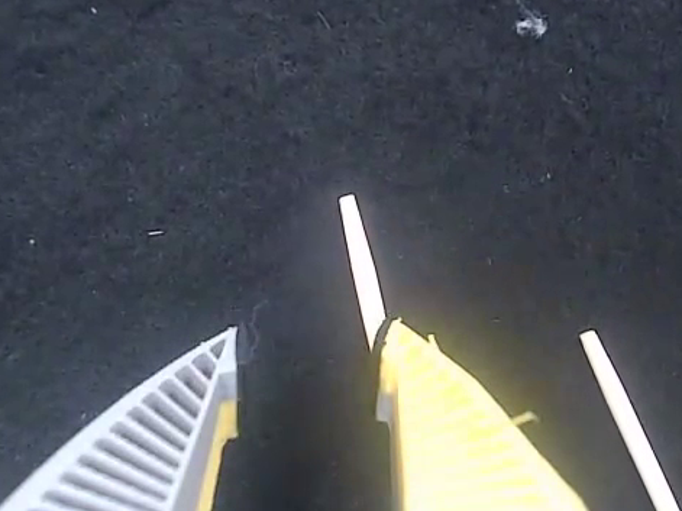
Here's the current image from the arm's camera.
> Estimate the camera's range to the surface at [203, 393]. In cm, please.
11.0 cm.
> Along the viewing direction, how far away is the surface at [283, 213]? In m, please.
0.156 m.
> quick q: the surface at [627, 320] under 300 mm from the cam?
Yes.
